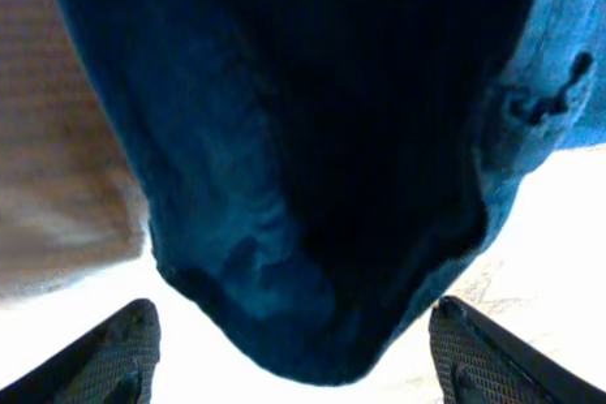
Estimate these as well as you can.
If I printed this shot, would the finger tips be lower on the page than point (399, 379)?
no
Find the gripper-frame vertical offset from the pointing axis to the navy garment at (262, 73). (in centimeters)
4.9 cm up
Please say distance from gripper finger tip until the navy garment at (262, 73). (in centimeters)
5.7 cm
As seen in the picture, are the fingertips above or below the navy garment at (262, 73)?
below
